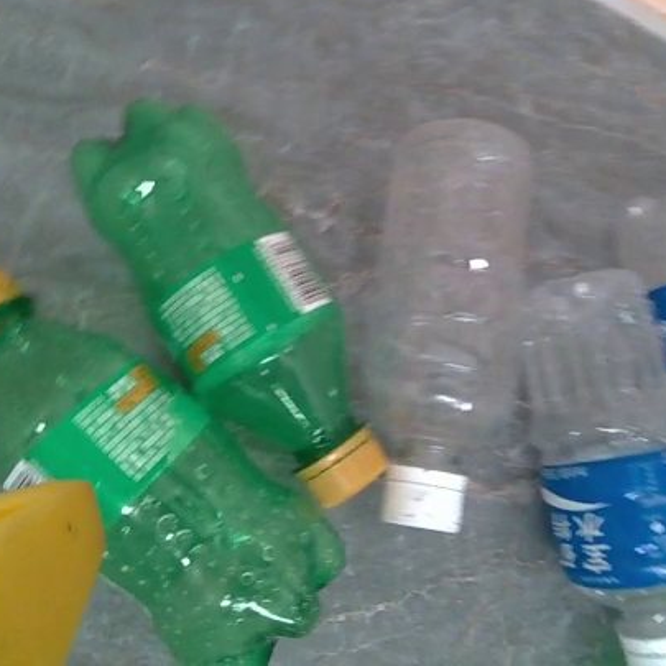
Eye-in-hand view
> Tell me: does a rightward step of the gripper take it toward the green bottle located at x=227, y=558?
no
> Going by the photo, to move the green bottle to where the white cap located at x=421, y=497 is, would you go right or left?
right
